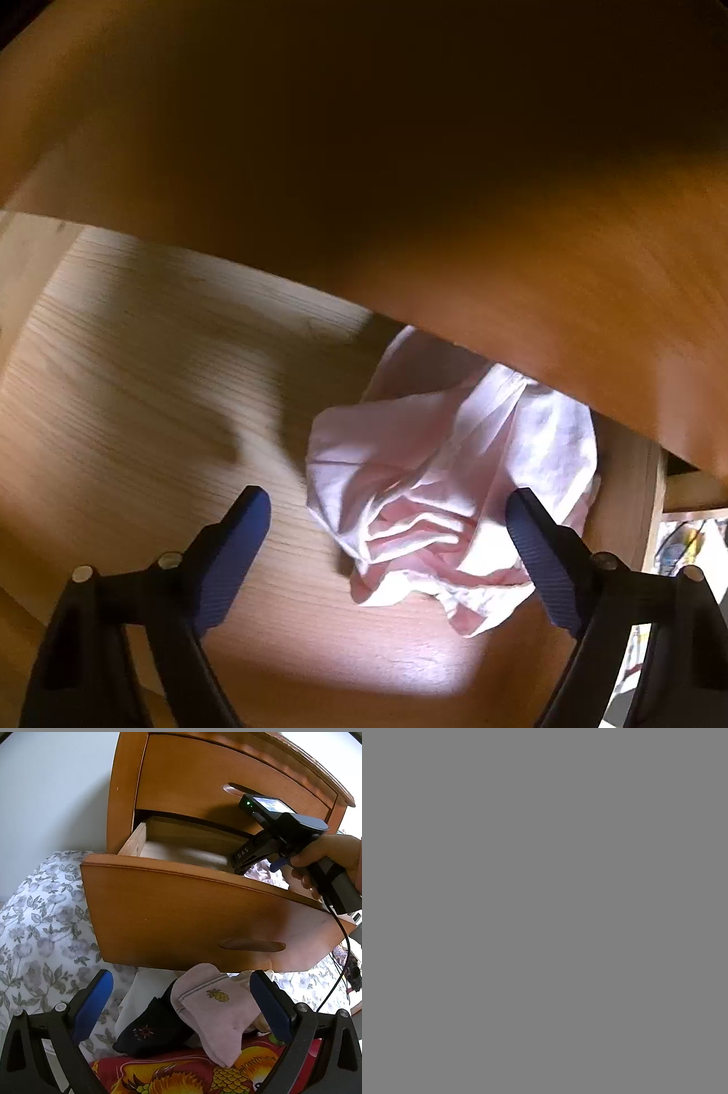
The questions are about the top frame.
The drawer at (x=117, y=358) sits 134 millimetres from the camera.
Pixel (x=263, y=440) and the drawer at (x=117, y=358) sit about 84 millimetres from each other.
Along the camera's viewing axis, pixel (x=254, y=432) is 139 millimetres out.
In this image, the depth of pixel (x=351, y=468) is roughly 99 millimetres.
